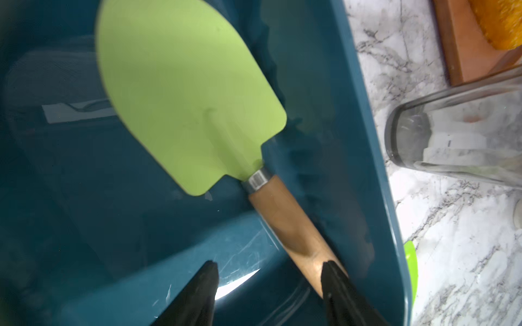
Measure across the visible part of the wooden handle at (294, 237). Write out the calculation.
Actual size: about 2.2 cm
Edges: (283, 246), (313, 225)
Size in pixels = sqrt((313 - 283)^2 + (246 - 225)^2) = 37 px
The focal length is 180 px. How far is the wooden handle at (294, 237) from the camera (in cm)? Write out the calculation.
Depth = focal length * actual size / size in pixels = 180 * 2.2 / 37 = 10.7 cm
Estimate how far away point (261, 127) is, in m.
0.10
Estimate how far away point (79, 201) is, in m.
0.08
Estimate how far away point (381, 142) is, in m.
0.17
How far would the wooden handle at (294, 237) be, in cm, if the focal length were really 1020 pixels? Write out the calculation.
Depth = focal length * actual size / size in pixels = 1020 * 2.2 / 37 = 60.6 cm
